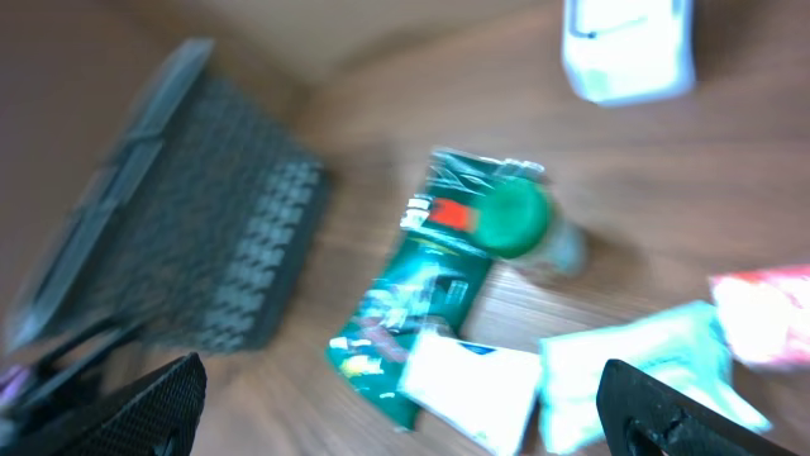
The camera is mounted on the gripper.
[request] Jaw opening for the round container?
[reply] 6.0 centimetres
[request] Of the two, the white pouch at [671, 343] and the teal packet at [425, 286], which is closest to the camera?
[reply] the white pouch
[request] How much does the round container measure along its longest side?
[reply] 11.0 centimetres
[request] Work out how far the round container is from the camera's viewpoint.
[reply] 31.0 centimetres
